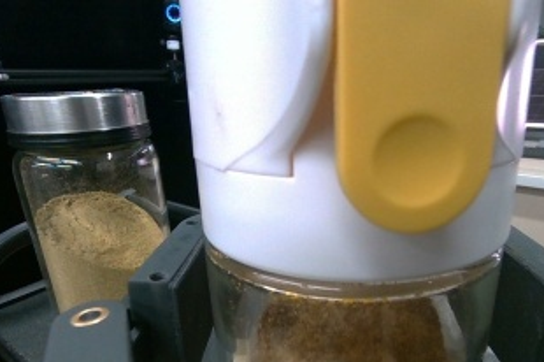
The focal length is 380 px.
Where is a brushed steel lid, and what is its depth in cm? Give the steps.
Location: (74, 111)
Edges: (73, 92), (75, 133)
Apparent size = √((75 − 73)² + (133 − 92)²) = 41 px
Real size ≈ 1.4 cm
Distance = focal length × real size ÷ apparent size = 380 × 1.4 ÷ 41 = 13.0 cm
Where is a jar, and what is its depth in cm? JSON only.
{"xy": [86, 166], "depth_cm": 14.5}
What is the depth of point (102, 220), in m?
0.149
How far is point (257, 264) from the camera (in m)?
0.063
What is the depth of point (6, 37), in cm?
91.0
